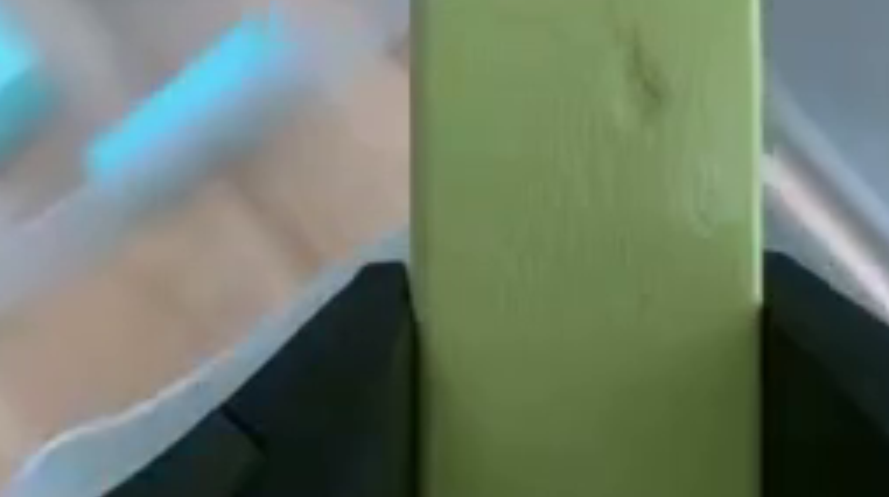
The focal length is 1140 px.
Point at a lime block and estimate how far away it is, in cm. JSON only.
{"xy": [586, 306], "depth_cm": 9.4}
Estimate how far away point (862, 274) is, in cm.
27.5
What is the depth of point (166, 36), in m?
0.340
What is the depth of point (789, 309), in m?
0.092
